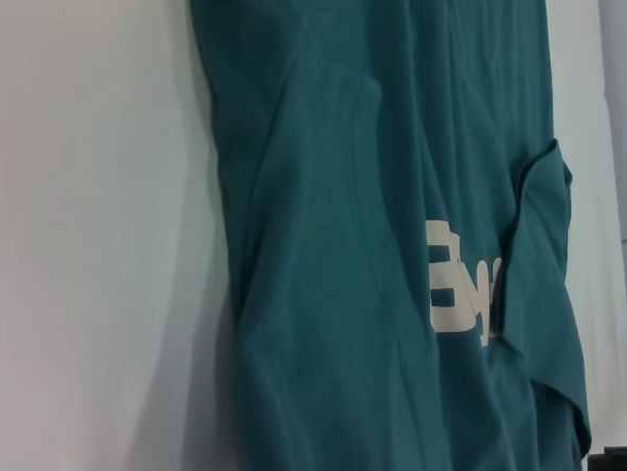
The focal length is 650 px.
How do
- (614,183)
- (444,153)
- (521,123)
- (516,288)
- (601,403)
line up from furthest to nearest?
(614,183) > (601,403) > (521,123) > (516,288) > (444,153)

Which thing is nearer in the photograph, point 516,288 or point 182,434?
point 182,434

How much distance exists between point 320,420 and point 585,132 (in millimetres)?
638

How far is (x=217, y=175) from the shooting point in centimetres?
19.9

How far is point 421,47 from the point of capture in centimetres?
32.8

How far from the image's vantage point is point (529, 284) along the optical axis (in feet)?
1.385

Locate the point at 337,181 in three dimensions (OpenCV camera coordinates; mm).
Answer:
(9, -20, 245)

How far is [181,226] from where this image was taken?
7.21 inches

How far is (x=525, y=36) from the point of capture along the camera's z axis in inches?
20.69

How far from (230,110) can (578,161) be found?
1.893ft

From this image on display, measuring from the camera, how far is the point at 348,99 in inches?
9.66

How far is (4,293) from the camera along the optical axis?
13.7 centimetres

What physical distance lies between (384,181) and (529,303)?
186 mm

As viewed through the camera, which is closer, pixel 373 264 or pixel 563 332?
pixel 373 264

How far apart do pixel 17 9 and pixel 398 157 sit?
176mm

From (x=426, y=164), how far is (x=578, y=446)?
259 mm

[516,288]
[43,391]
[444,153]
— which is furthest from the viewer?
[516,288]

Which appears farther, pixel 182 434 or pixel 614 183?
pixel 614 183

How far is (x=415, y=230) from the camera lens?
286 mm

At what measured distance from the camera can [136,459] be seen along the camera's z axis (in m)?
0.161

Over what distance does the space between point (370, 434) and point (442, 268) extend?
0.103 meters

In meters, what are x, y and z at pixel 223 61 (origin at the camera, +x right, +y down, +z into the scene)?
(-0.027, -0.052, 0.197)

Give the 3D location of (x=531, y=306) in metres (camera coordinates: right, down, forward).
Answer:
(0.140, 0.046, 0.422)
